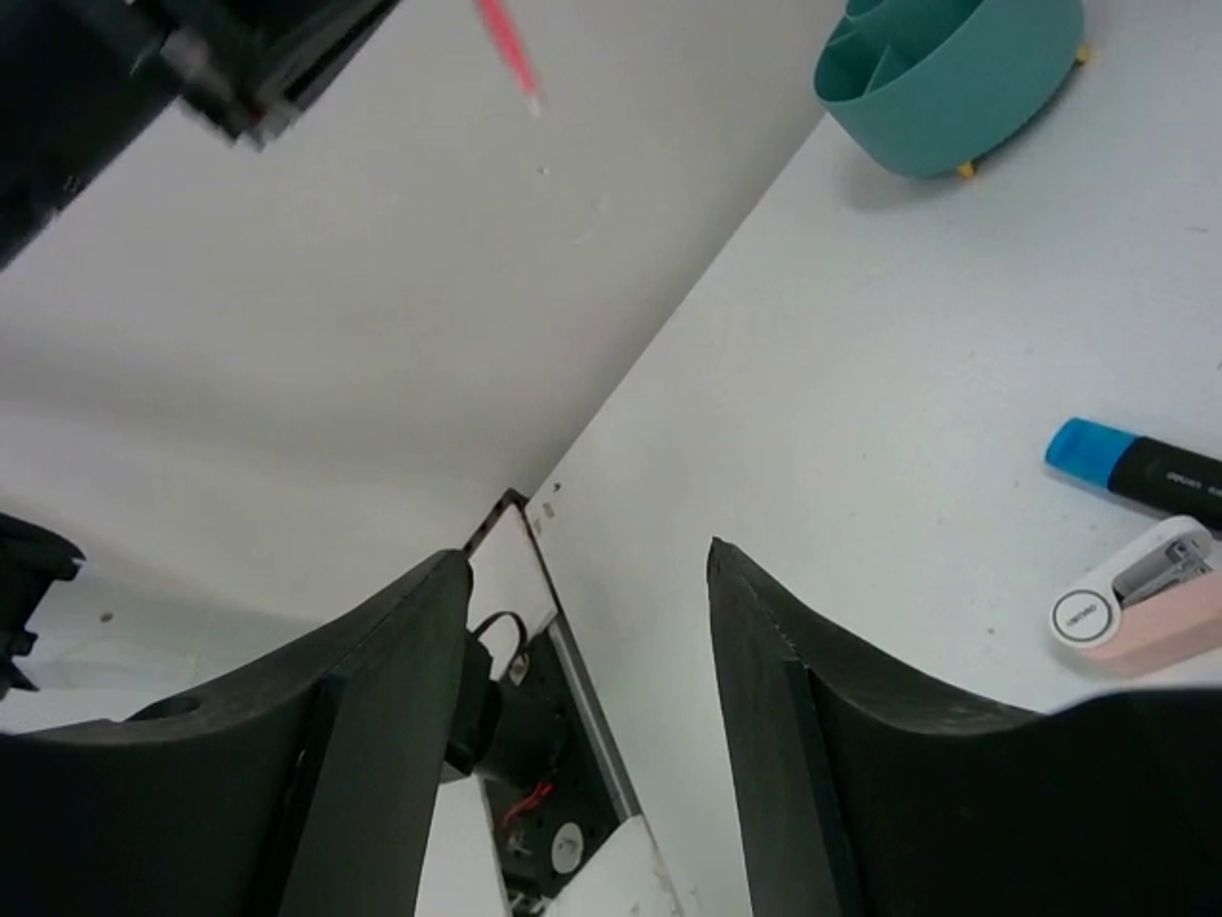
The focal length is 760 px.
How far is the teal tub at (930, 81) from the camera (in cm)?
46.2
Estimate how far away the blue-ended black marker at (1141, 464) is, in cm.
31.1
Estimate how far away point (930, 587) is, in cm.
37.1
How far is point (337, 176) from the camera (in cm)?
62.7
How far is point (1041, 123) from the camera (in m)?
0.47
